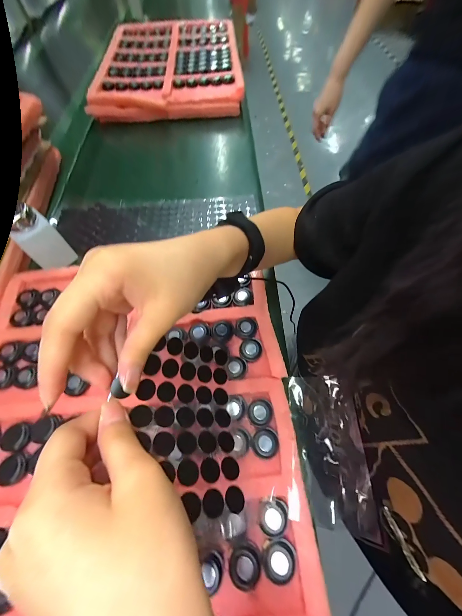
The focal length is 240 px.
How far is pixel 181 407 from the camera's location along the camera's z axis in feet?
0.54

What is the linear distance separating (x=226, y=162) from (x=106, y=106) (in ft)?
1.04

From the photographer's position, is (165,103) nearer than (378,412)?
No

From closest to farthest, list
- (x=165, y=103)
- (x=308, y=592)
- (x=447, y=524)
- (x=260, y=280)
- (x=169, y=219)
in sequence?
(x=447, y=524) → (x=308, y=592) → (x=260, y=280) → (x=169, y=219) → (x=165, y=103)

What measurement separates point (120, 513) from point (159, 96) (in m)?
0.80

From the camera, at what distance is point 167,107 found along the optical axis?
57.8 cm

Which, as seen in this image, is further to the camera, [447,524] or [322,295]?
[322,295]

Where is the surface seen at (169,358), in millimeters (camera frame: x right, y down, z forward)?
(-45, 36, 170)

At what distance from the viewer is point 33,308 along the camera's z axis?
1.117 ft

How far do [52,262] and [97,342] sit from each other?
32.1cm

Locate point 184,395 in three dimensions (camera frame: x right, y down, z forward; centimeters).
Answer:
(-3.3, 6.3, 16.9)

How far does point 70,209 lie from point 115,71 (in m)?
0.49

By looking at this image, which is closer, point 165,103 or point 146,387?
point 146,387

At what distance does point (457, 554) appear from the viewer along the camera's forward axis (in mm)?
125

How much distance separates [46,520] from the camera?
82mm

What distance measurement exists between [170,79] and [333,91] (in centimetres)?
43.1

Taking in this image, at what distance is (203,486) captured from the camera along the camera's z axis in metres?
0.14

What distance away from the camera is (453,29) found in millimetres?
451

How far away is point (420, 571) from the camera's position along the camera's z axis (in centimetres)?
14.8

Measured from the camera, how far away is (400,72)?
0.52 metres

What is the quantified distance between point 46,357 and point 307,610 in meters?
0.29

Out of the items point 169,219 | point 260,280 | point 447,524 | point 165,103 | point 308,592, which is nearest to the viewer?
point 447,524

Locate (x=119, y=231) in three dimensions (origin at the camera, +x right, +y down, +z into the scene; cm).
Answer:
(-20.5, -14.1, 43.7)
